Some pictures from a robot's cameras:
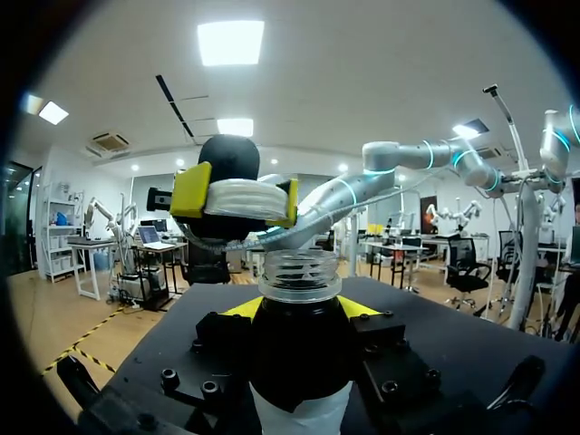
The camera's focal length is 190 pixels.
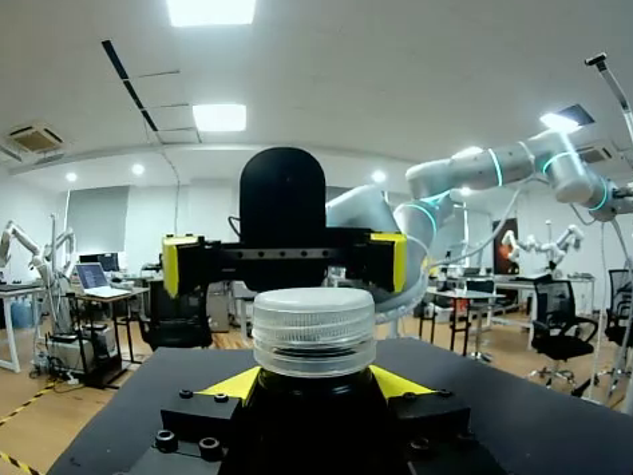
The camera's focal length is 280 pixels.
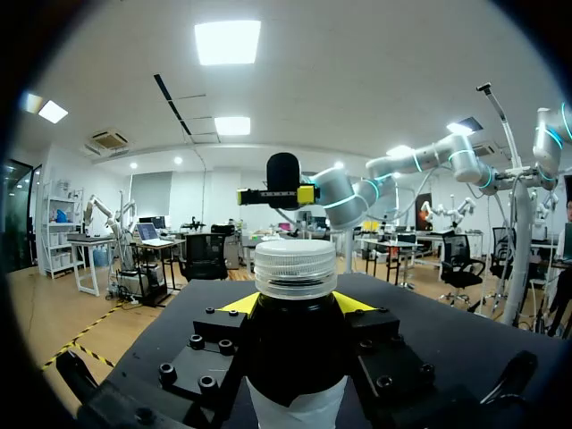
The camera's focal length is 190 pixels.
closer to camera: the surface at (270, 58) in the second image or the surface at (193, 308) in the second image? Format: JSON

{"value": "surface at (270, 58) in the second image"}

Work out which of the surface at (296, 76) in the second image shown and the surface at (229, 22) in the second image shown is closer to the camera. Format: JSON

{"value": "surface at (229, 22) in the second image shown"}

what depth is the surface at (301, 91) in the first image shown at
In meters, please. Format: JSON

{"value_m": 1.83}

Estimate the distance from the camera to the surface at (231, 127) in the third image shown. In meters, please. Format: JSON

{"value_m": 2.57}

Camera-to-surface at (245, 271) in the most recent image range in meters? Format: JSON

{"value_m": 3.62}

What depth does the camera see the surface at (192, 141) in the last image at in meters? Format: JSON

{"value_m": 2.94}

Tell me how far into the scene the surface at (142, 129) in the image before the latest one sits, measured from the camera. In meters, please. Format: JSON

{"value_m": 2.59}

